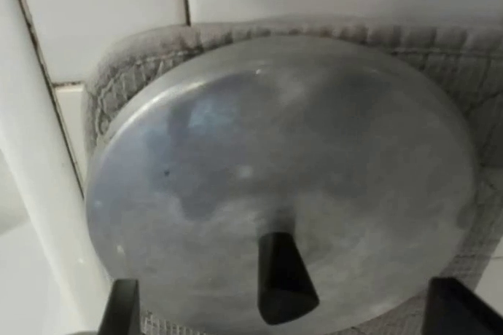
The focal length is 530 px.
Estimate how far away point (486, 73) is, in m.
0.185
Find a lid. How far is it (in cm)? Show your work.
Pixel: (281, 195)
Edge pixels: (88, 187), (474, 187)
Size in the image = 474 - 88 = 386 px
Actual size ~ 14.1 cm
Depth = focal length * actual size / size in the image = 530 * 14.1 / 386 = 19.4 cm
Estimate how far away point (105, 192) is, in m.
0.201
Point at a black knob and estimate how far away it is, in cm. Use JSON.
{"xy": [287, 297], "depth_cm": 18.6}
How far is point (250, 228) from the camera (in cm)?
20.7
